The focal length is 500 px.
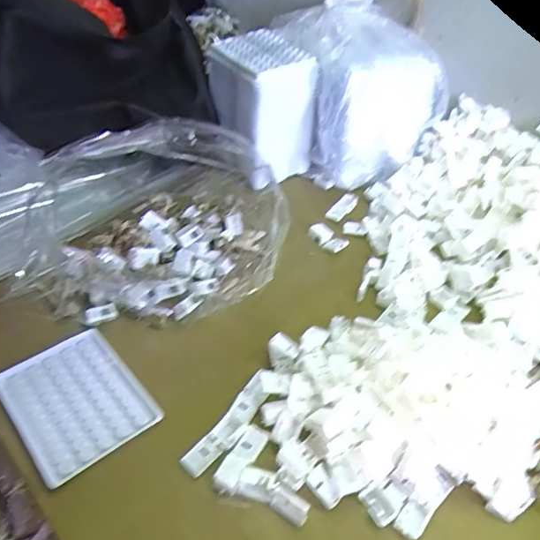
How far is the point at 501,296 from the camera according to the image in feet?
1.652

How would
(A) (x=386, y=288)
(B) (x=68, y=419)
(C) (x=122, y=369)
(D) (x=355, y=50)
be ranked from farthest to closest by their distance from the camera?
(D) (x=355, y=50), (A) (x=386, y=288), (C) (x=122, y=369), (B) (x=68, y=419)

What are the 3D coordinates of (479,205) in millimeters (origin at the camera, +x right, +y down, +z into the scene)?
(250, -77, 597)

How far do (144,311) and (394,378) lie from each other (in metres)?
0.247

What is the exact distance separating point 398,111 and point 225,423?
447mm

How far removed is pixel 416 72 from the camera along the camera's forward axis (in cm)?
61.9

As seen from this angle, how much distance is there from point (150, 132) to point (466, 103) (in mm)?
421

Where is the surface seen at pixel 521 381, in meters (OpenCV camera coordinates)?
(0.208, 0.092, 0.412)

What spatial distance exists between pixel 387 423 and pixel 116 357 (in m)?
0.252

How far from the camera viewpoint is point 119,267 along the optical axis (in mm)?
496

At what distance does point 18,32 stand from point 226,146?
278 mm

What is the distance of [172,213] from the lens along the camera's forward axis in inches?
22.96

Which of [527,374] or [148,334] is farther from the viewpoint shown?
[148,334]

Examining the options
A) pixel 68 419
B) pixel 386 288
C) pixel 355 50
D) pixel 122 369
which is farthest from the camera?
pixel 355 50

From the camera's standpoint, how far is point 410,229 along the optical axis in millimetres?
591

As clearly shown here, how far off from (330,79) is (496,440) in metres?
0.431

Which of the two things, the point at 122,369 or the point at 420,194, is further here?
the point at 420,194

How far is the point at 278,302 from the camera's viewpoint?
0.539 meters

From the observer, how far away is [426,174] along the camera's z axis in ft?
2.133

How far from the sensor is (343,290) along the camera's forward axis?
1.825 feet

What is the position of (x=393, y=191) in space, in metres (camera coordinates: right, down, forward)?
(0.160, -0.100, 0.647)

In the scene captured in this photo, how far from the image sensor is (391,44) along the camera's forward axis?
24.53 inches

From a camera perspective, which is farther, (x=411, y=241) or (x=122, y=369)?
(x=411, y=241)
